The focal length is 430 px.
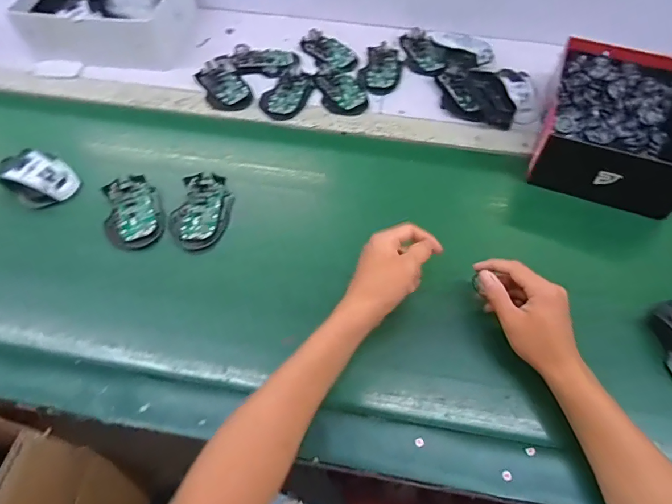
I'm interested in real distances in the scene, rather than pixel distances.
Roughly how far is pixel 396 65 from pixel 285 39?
21.1 centimetres

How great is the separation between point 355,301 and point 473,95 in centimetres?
43.3

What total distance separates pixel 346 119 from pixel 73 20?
0.47 meters

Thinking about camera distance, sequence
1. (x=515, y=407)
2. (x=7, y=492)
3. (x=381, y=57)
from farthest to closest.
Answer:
1. (x=381, y=57)
2. (x=515, y=407)
3. (x=7, y=492)

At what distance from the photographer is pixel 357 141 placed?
64.5 centimetres

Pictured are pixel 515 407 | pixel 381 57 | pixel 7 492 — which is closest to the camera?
pixel 7 492

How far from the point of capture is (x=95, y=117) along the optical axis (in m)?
0.69

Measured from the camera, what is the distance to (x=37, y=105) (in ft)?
2.34

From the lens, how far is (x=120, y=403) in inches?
18.06

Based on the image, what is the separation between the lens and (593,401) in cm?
39.7

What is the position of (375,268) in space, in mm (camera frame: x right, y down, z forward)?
(40, 16, 433)

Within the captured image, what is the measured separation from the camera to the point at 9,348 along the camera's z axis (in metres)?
0.50

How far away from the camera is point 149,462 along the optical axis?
659mm

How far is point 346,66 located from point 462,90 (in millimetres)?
204

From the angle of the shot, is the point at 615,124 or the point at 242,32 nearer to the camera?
the point at 615,124

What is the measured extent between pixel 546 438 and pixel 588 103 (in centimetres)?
50.4

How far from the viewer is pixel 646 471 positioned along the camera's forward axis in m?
0.37

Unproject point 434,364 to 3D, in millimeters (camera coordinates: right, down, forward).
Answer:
(110, 125, 480)

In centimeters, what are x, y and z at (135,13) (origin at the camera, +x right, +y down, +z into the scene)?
(-32.2, -38.4, 70.5)

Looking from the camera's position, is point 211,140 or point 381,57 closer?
point 211,140

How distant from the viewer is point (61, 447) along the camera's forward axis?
0.47 metres

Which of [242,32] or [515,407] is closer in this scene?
[515,407]

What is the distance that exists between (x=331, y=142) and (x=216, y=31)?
1.216ft
